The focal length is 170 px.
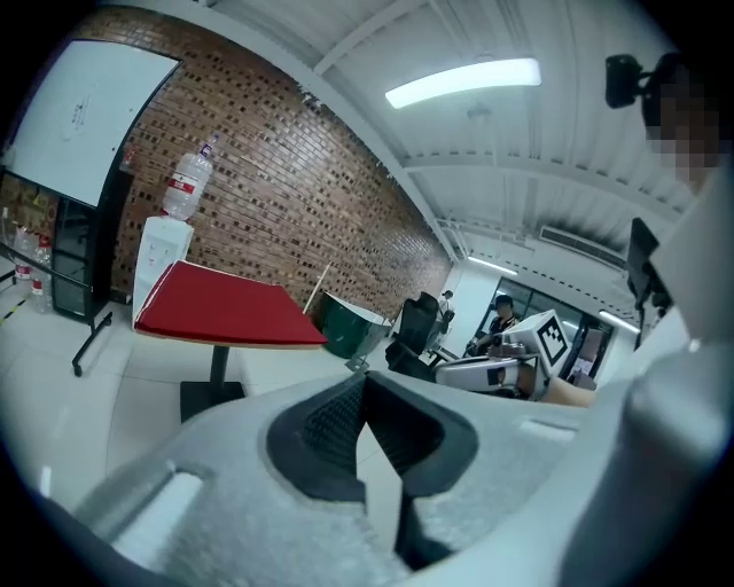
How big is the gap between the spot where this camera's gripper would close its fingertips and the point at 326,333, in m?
2.08

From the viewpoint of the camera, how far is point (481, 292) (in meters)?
4.35

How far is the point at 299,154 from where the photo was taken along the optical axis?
1358 millimetres

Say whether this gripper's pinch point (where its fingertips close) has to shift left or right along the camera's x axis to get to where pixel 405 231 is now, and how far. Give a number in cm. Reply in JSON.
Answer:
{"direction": "right", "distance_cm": 65.4}

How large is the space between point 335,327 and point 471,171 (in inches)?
109.38

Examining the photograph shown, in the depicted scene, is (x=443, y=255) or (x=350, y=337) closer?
(x=350, y=337)

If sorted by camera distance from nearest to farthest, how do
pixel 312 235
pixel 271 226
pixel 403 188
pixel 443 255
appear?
pixel 271 226 → pixel 312 235 → pixel 403 188 → pixel 443 255

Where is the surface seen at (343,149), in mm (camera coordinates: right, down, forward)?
(-253, -1550, 1604)

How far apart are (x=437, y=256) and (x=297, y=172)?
356.4 centimetres

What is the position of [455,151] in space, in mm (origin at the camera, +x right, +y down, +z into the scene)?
(1142, -1766, 1728)

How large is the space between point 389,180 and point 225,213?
204.2 cm

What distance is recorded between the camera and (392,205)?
242.1cm

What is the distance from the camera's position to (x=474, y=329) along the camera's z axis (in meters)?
4.24

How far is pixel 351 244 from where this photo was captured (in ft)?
7.24

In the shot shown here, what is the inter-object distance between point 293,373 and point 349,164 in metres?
2.25

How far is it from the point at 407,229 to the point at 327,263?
1604 millimetres

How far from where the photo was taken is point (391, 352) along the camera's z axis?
1.59m

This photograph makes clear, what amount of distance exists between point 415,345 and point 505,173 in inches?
95.25

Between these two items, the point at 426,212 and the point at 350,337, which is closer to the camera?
the point at 350,337

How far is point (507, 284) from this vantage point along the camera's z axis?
13.386 feet

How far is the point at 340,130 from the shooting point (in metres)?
1.48

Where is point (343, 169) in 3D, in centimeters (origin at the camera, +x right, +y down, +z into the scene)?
(-25.7, -135.4, 171.0)

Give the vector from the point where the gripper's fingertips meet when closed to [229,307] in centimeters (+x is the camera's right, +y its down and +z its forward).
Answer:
(-49.1, 1.1, 41.2)

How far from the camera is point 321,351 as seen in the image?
6.574ft

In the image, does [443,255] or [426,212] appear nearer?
[426,212]

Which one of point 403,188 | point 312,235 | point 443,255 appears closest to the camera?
point 312,235

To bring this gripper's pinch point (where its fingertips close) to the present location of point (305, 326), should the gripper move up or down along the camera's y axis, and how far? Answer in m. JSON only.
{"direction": "down", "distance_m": 0.100}
